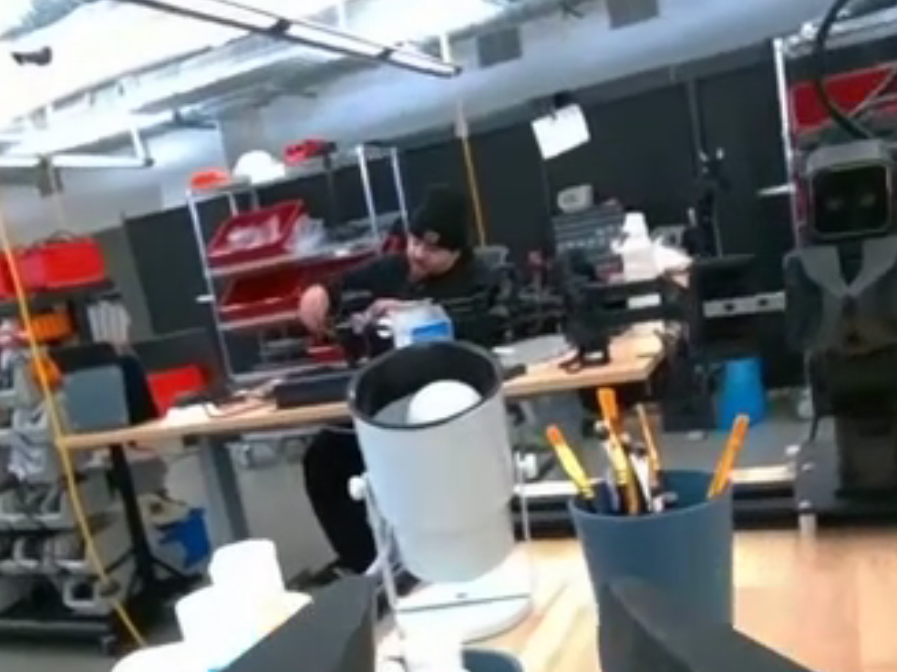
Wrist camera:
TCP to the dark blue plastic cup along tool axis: 31 cm
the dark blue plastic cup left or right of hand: Right
